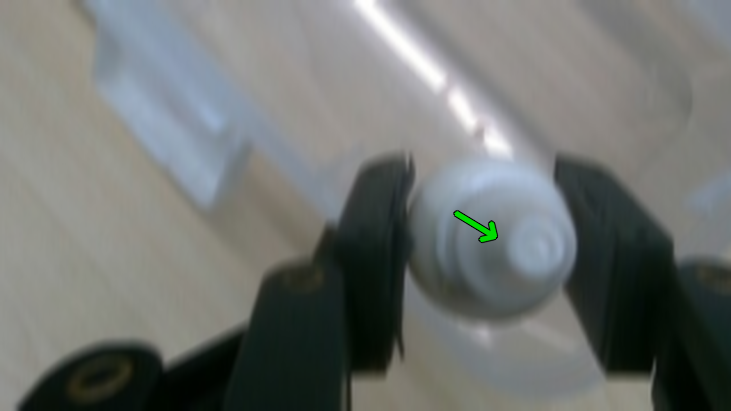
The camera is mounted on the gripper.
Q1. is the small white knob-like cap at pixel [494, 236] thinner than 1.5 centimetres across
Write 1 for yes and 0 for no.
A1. 0

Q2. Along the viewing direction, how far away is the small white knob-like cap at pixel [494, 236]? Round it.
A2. 7 centimetres

